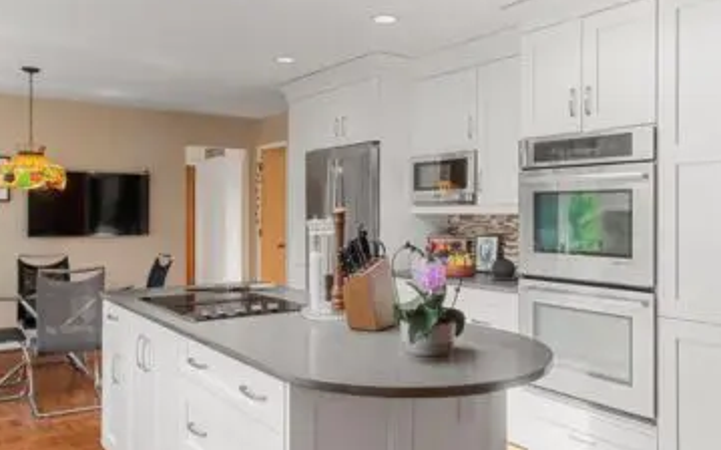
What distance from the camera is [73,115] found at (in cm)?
640

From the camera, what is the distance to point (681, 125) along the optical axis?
259 centimetres

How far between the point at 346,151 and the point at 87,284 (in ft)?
6.27

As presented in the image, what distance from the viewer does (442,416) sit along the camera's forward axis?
197 cm

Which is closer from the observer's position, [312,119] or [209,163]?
[312,119]

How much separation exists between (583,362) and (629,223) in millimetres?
708

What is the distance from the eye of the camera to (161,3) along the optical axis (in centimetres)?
328

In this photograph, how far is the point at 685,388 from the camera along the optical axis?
2640mm

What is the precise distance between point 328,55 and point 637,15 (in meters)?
2.17

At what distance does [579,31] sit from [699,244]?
1112 mm

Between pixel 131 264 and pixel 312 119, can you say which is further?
pixel 131 264

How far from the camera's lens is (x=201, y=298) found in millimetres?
3109

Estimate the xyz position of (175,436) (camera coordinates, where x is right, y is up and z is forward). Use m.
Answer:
(-0.68, -0.78, 2.48)

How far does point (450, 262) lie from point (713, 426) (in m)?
1.80

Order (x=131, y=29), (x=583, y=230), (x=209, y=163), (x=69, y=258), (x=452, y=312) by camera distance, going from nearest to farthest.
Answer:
(x=452, y=312) < (x=583, y=230) < (x=131, y=29) < (x=69, y=258) < (x=209, y=163)

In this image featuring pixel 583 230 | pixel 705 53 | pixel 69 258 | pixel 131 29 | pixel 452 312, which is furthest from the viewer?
pixel 69 258

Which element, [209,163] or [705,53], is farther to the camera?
[209,163]

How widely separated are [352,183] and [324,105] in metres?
0.76

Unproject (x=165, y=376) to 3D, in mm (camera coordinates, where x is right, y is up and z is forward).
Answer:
(-748, -581, 2584)

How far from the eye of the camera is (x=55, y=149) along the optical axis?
20.7 feet

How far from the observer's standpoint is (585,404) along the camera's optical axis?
3067 millimetres

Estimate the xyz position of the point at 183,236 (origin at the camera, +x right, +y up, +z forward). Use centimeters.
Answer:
(-187, -11, 705)

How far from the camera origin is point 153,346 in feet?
8.86
